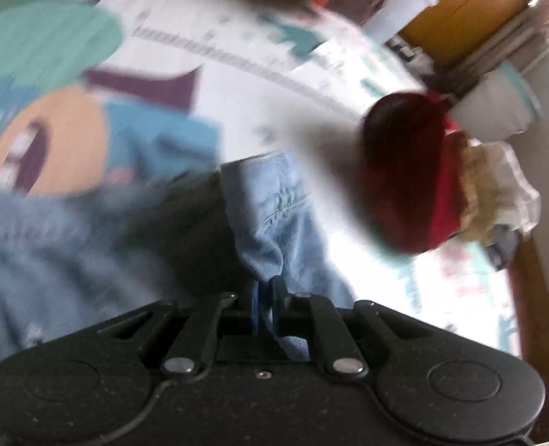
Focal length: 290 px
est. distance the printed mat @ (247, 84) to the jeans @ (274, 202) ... 20.9cm.
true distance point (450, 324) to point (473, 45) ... 171.8cm.
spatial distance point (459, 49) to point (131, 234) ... 187.2cm.
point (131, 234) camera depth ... 17.1cm.
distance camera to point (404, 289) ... 31.2cm.
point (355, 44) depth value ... 68.8cm.
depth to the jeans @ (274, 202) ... 17.6cm.
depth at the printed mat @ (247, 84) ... 31.3cm.
